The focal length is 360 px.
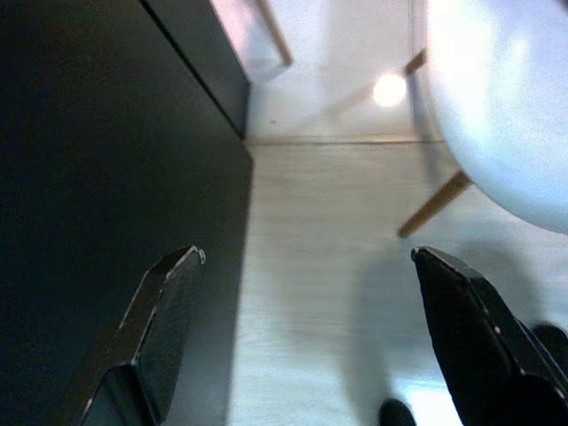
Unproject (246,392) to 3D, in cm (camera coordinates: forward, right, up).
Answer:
(69.8, -7.8, -35.2)

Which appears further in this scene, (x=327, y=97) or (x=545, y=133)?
(x=327, y=97)

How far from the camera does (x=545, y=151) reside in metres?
0.331

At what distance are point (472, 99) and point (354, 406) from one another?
0.557m

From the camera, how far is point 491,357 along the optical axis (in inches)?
2.87

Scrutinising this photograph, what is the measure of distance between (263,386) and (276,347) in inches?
3.01

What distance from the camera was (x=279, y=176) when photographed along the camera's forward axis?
83.9 centimetres

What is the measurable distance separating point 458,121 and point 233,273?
51.5 cm

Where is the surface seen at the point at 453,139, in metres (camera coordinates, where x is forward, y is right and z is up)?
(0.364, 0.169, 0.072)

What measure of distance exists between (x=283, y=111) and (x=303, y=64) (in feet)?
0.437

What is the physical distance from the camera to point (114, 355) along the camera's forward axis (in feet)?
0.224

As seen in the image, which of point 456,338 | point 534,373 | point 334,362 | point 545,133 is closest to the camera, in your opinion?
point 534,373

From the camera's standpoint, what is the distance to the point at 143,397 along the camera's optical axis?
0.072 m

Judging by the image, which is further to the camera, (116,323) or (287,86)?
(287,86)

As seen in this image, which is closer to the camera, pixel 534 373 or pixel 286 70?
pixel 534 373

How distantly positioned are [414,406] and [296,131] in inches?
24.16

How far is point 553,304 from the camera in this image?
643 mm

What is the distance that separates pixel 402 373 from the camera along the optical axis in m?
0.658

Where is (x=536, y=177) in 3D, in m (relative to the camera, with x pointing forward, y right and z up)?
(0.326, 0.226, 0.031)

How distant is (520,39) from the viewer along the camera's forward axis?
372 mm

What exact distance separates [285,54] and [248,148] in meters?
0.258

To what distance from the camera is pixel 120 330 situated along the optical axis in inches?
2.90

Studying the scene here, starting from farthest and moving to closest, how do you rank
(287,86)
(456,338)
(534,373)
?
(287,86), (456,338), (534,373)
